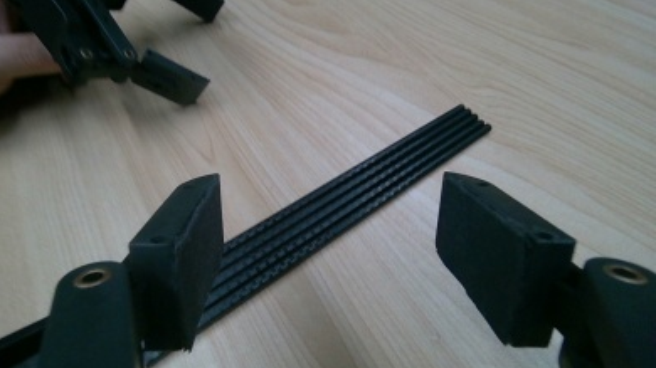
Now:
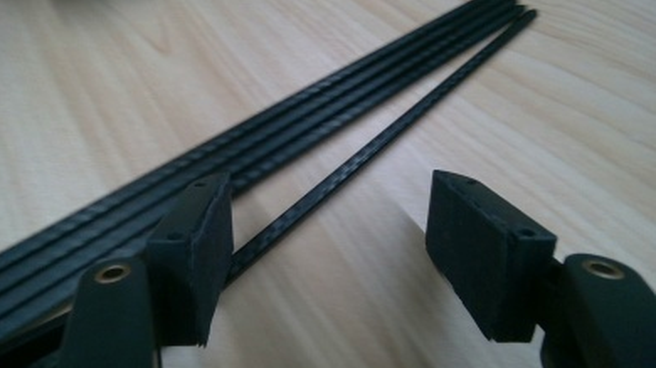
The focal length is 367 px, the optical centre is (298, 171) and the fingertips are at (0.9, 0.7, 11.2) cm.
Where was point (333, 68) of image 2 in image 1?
[335, 174]
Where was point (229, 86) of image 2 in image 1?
[257, 189]
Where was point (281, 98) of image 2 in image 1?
[296, 198]
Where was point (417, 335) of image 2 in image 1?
out of view
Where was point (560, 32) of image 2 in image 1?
[511, 141]
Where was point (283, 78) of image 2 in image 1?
[296, 182]
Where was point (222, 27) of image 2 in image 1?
[252, 141]
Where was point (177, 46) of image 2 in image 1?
[220, 156]
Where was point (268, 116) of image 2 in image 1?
[284, 215]
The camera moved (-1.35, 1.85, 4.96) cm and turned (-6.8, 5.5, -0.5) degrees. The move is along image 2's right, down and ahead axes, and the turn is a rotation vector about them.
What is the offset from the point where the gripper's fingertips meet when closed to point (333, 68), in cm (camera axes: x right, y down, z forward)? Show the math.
Same point in image 1: (335, 174)
Lens distortion: small
Without the rotation = (335, 174) rotated by (6.8, -5.5, 0.5) degrees = (300, 131)
Disparity in y = 131 − 68 = 63 px
Pixels from centre = 131 − 171 = -40 px
Depth = (focal length × move down − pixels from centre × move ahead) ÷ disparity = (367 × 1.85 − (-40) × 4.96) ÷ 63 = (678.95 − (-198.4)) ÷ 63 = 877.35 ÷ 63 = 13.9 cm
Right of the camera = (x − centre x) × depth ÷ focal length = (333 − 298) × 13.9 ÷ 367 = 1.3 cm
Down from the camera = (y − centre y) × depth ÷ focal length = (68 − 171) × 13.9 ÷ 367 = -3.9 cm
Offset = (right, down, depth) − fingertips = (1.3, -3.9, 13.9) − (0.9, 0.7, 11.2) = (0.4, -4.6, 2.7) cm
Between the fingers? no
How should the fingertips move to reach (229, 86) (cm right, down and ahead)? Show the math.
Same point in image 1: (257, 189)
Lens distortion: small
Without the rotation = (257, 189) rotated by (6.8, -5.5, 0.5) degrees = (221, 145)
Disparity in y = 145 − 86 = 59 px
Pixels from centre = 145 − 171 = -26 px
Depth = (focal length × move down − pixels from centre × move ahead) ÷ disparity = (367 × 1.85 − (-26) × 4.96) ÷ 59 = (678.95 − (-128.96)) ÷ 59 = 807.91 ÷ 59 = 13.7 cm
Right of the camera = (x − centre x) × depth ÷ focal length = (229 − 298) × 13.7 ÷ 367 = -2.6 cm
Down from the camera = (y − centre y) × depth ÷ focal length = (86 − 171) × 13.7 ÷ 367 = -3.2 cm
Offset = (right, down, depth) − fingertips = (-2.6, -3.2, 13.7) − (0.9, 0.7, 11.2) = (-3.5, -3.9, 2.5) cm
Between the fingers? no
